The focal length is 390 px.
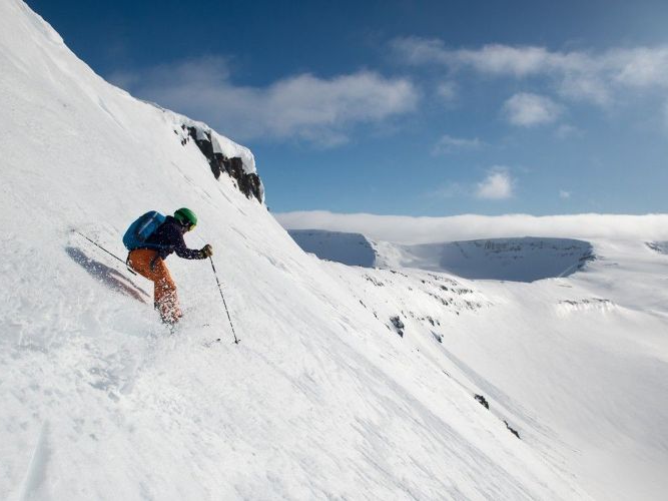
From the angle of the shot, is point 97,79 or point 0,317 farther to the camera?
point 97,79

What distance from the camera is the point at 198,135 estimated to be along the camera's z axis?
116 feet

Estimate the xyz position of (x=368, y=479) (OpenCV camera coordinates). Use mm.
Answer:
(488, 3293, 5608)

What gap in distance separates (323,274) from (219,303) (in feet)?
63.7

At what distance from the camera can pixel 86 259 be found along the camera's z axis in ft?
21.7

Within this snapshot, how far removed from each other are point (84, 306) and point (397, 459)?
5.53 m

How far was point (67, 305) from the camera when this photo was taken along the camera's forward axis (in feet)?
16.7

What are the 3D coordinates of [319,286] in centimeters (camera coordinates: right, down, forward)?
(-74, 185, 2023)

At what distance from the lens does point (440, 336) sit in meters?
69.2

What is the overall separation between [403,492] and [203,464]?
333 cm

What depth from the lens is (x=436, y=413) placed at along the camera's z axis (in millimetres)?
11309

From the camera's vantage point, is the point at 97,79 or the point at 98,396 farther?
the point at 97,79

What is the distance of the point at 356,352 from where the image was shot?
11.6 meters

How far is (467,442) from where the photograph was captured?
10.6 meters

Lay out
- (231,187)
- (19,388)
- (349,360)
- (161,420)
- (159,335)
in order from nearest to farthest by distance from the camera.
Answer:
(19,388), (161,420), (159,335), (349,360), (231,187)

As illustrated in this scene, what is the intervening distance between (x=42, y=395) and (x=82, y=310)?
1.73 metres

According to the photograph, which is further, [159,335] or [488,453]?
[488,453]

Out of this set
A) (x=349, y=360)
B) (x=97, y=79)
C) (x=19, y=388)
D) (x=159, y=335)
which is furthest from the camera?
(x=97, y=79)

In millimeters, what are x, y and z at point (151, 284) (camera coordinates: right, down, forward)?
(-3760, 693, 8006)

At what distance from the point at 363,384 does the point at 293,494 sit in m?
4.84

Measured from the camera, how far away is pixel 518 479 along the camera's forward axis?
36.4 feet

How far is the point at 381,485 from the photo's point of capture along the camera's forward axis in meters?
5.67

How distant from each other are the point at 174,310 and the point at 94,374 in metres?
2.49
